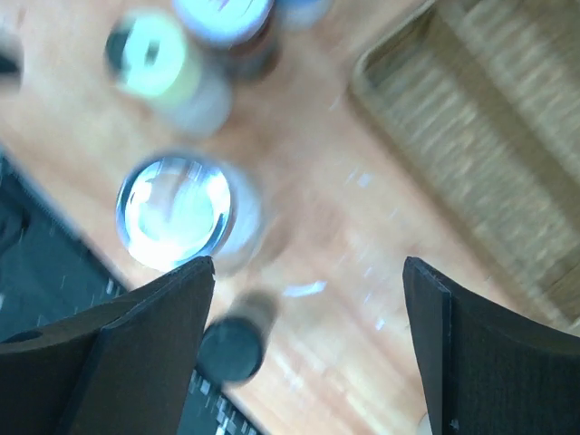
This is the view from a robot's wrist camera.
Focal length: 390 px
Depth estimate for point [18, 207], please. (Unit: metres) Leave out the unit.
0.351
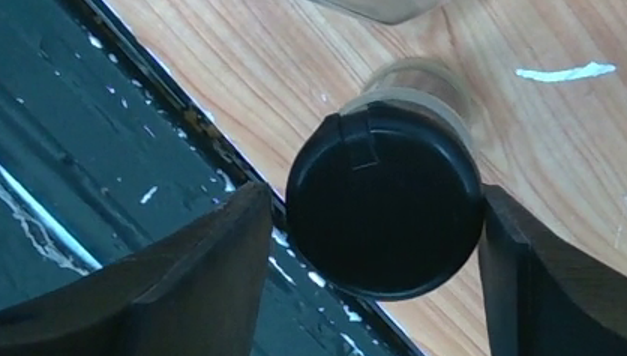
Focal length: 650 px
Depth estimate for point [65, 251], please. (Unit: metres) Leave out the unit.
0.267
